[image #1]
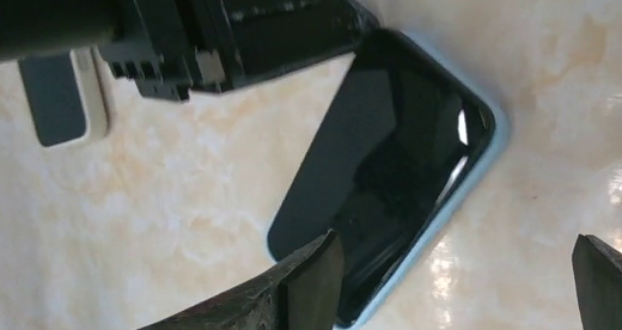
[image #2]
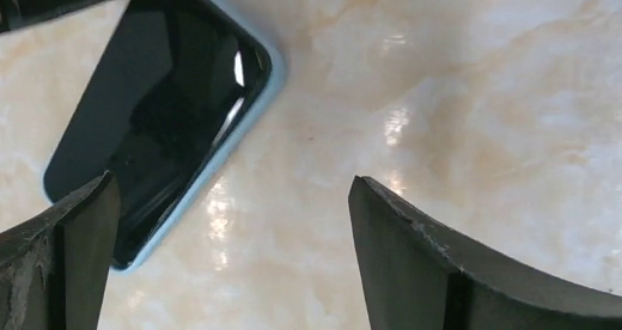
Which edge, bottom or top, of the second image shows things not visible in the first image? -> bottom
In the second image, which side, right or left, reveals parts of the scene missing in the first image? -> right
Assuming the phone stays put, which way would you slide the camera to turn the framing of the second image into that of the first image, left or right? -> left
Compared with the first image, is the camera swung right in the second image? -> yes
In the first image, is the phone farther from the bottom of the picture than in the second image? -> no
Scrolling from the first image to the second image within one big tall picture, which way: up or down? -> down
